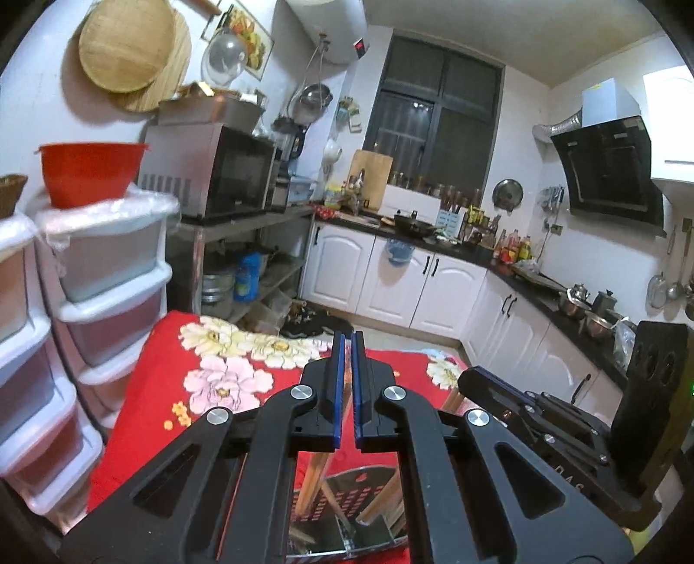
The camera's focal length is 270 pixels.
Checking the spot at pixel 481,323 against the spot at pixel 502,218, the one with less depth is the spot at pixel 481,323.
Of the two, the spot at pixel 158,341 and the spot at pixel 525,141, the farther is the spot at pixel 525,141.
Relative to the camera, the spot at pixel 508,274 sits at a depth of 1.44 metres.
